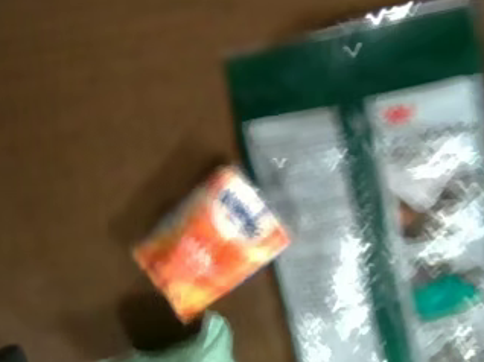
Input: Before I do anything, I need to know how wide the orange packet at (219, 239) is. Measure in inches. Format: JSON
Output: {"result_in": 2.8}
